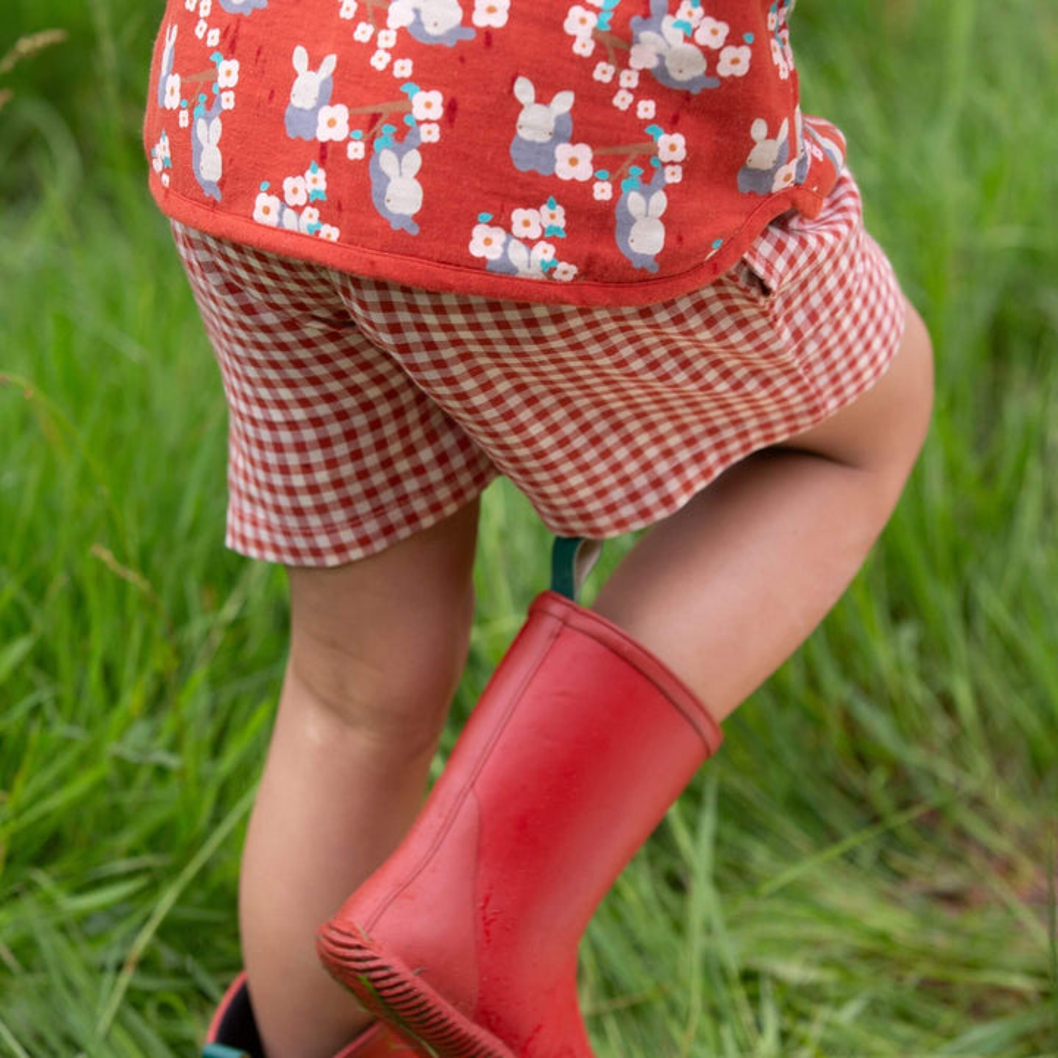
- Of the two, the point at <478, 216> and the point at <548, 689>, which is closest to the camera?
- The point at <478, 216>
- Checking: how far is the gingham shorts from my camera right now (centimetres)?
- 93.8cm
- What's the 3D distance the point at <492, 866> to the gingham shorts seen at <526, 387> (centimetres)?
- 21.0cm
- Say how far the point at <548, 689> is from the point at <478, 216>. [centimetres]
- 23.7cm
